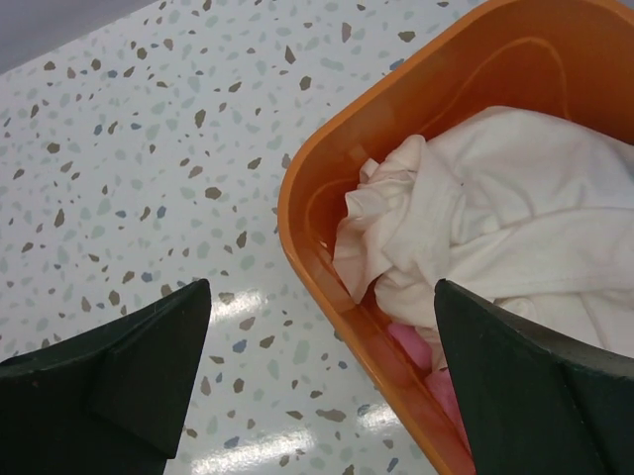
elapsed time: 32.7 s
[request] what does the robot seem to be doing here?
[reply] handling laundry in a bin
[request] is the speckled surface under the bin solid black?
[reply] no, it's whitish with darker grey and brown specks.
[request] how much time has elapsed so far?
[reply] 32.7 seconds
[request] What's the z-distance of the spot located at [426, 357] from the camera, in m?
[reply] about 0.339 metres
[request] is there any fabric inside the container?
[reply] yes, there's some crumpled fabric in it.
